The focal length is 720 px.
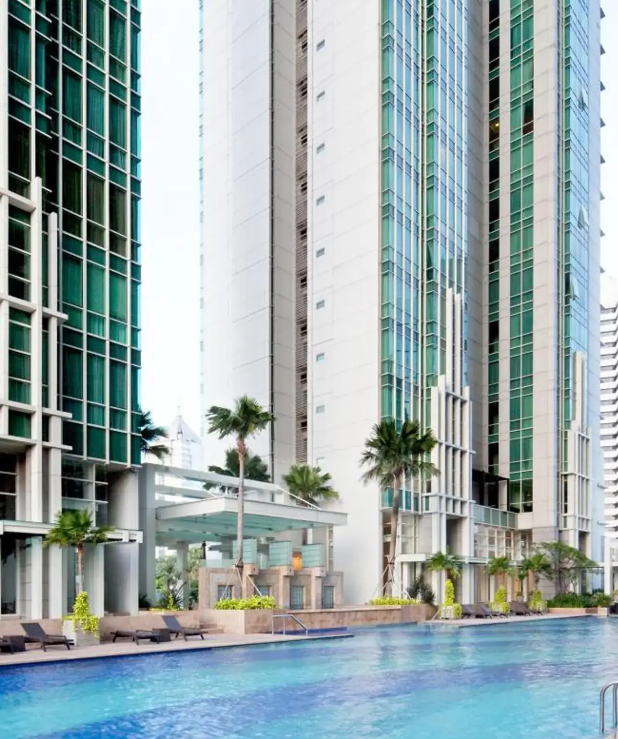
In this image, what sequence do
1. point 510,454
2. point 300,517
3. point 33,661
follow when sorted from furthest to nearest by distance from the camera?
point 510,454, point 300,517, point 33,661

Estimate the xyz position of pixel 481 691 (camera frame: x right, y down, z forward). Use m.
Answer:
(3.47, 6.46, 13.90)

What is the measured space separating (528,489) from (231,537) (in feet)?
90.1

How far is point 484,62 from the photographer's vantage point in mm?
68902

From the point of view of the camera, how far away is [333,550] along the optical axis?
143 ft

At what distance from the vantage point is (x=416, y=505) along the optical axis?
1776 inches

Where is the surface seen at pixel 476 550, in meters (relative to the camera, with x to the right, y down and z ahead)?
(11.74, 12.91, 50.40)

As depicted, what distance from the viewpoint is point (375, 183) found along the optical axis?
48.5 m

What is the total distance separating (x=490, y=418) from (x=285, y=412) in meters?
19.2

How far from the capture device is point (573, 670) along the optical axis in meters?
17.3

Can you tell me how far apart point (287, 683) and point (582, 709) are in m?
5.69

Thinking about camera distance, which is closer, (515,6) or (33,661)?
(33,661)

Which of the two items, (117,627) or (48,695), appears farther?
(117,627)

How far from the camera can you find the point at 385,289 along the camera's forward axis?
46953 millimetres

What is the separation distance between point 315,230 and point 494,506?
26092 millimetres

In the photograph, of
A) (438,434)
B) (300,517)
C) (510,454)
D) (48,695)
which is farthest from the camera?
(510,454)

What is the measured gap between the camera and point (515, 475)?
58109mm

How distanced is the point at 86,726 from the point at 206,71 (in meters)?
63.2

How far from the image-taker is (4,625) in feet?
67.6

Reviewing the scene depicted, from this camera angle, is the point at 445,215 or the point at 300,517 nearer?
the point at 300,517

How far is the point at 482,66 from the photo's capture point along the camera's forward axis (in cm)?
6855

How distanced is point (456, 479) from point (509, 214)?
81.6 feet

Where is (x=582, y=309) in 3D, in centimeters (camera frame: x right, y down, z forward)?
(2251, -439, 6400)
